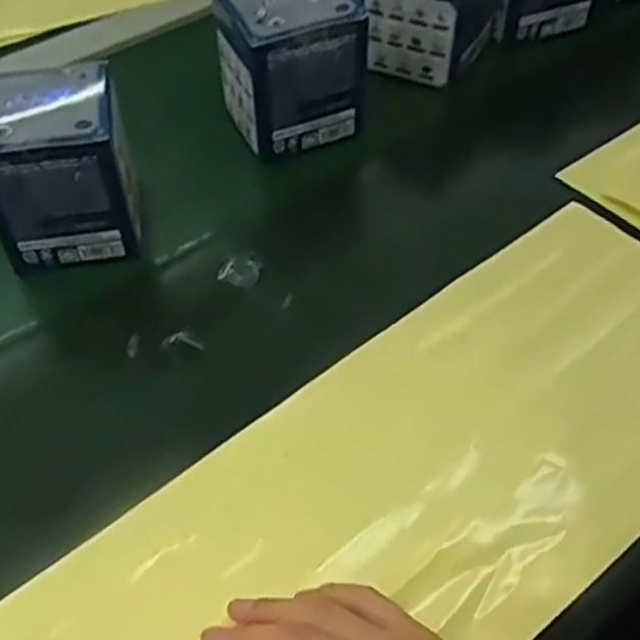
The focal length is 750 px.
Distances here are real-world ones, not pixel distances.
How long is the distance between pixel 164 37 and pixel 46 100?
0.192 m

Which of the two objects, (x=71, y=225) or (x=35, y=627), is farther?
(x=71, y=225)

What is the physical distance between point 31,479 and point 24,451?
0.021 metres

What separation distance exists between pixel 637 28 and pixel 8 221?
1.861 ft

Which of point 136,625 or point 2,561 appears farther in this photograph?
point 2,561

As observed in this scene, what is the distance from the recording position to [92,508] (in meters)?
0.514

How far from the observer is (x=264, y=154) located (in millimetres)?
533

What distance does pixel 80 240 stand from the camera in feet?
1.499

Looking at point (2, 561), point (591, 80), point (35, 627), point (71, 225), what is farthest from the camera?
point (591, 80)

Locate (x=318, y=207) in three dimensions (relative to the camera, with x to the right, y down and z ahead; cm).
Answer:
(-0.1, -7.9, 53.6)

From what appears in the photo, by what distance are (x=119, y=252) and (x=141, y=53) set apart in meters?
0.229

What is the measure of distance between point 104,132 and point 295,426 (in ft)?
0.626

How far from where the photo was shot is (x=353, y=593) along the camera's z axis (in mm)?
315

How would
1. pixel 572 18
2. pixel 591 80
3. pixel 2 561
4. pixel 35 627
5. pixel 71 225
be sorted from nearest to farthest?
1. pixel 35 627
2. pixel 71 225
3. pixel 2 561
4. pixel 572 18
5. pixel 591 80

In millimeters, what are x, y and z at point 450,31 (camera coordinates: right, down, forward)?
(91, -202, 547)

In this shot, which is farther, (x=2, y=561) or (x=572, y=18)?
(x=572, y=18)

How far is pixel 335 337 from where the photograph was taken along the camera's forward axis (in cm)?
52.2

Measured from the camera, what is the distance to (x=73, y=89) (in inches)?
17.06

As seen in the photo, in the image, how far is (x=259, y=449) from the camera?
0.385m

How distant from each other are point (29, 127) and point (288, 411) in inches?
8.35

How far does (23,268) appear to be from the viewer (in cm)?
46.6

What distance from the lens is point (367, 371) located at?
0.416 metres

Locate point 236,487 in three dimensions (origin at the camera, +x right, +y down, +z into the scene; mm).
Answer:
(-43, 85, 373)
